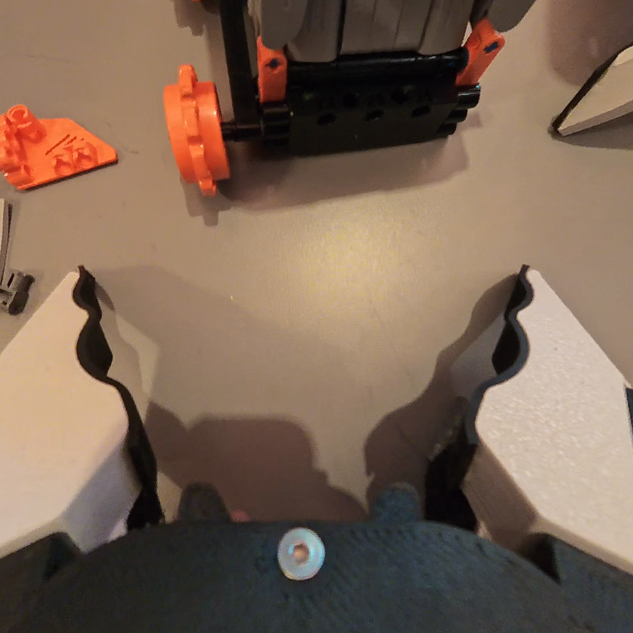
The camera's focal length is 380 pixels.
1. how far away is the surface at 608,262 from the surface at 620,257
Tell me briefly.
0.5 cm
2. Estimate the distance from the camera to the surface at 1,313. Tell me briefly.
13.3 cm, roughly.
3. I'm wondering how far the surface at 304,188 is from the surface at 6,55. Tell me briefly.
13.3 cm or so.
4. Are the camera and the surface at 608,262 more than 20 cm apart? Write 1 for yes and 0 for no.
0
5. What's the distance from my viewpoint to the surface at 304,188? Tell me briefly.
About 14.2 cm from the camera.
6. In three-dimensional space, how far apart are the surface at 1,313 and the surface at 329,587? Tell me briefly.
I'd say 14.8 cm.
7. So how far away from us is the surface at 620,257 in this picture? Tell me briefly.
It's roughly 14.3 cm from the lens.
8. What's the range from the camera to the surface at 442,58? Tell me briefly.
11.5 cm, roughly.
